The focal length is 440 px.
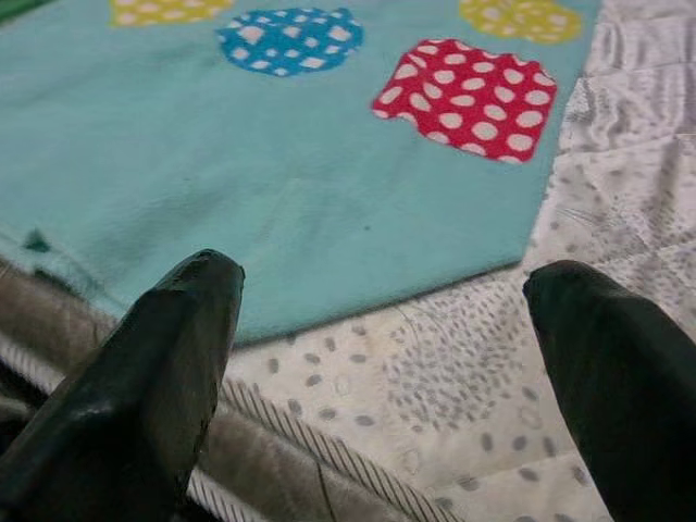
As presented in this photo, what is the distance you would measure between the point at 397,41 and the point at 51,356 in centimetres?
38.0

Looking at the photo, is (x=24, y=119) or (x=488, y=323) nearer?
(x=488, y=323)

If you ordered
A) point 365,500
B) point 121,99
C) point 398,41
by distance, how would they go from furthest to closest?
point 398,41, point 121,99, point 365,500

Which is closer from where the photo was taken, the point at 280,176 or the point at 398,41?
the point at 280,176

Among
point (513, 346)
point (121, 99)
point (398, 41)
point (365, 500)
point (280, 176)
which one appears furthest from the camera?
point (398, 41)

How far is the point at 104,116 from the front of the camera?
0.33 m

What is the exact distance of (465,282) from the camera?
268 millimetres

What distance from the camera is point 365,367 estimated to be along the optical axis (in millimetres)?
229

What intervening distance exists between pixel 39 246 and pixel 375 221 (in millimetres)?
196

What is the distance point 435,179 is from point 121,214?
0.20m

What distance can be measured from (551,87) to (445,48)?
0.10 meters

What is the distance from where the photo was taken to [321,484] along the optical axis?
19.9cm

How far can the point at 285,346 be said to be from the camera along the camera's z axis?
0.764 feet

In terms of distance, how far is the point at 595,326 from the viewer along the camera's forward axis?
0.248 ft

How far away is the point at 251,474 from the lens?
214mm

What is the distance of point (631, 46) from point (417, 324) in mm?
405

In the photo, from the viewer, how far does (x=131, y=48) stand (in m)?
0.39

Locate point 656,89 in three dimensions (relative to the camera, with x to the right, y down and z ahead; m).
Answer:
(0.275, -0.150, 0.400)

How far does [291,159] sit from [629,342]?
271mm

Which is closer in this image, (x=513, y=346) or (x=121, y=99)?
(x=513, y=346)

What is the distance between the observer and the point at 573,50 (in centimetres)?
43.5

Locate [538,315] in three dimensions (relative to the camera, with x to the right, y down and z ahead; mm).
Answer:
(42, 13, 98)

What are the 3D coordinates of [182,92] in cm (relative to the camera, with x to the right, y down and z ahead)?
(-13.4, -13.0, 35.3)
